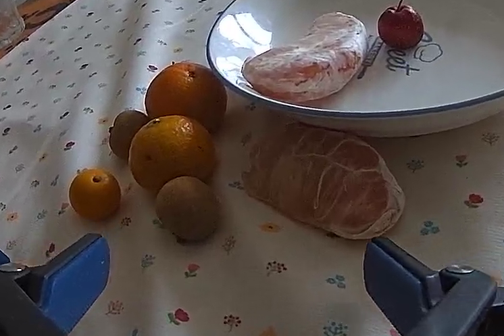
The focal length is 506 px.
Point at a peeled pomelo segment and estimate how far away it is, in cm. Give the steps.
Location: (326, 180)
Edges: (309, 226), (342, 133)
Span in the image = √((342 − 309)² + (226 − 133)²) = 99 px
Physical span ≈ 3.9 cm
Depth = focal length × physical span / span in the image = 506 × 3.9 / 99 = 19.9 cm
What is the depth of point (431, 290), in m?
0.09
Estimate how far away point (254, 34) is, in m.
0.29
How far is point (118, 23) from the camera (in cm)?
46.0
